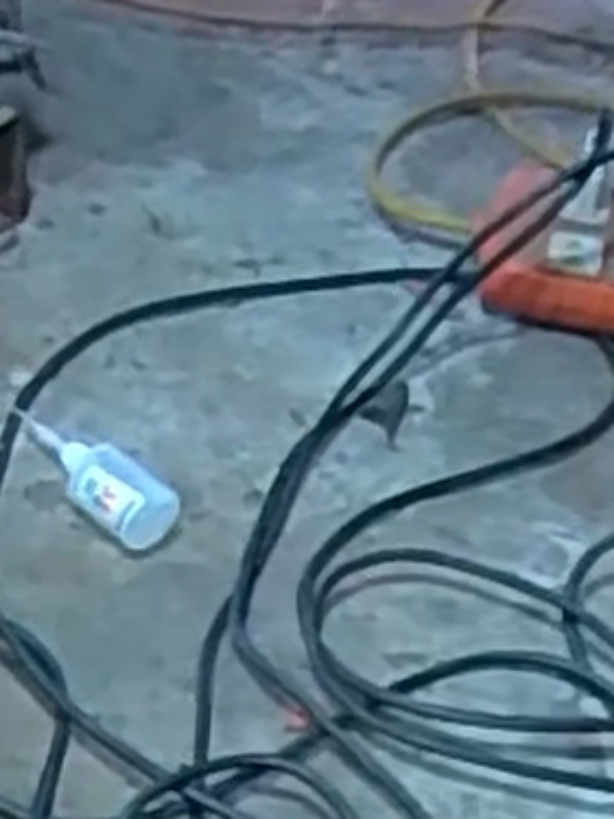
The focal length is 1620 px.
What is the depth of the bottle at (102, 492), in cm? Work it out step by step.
Endpoints: (22, 414), (172, 532)
Actual size ≈ 10.2 cm
Size in the image = √((172 − 22)² + (532 − 414)²) = 191 px
Distance = focal length × actual size ÷ size in the image = 1620 × 10.2 ÷ 191 = 86.5 cm
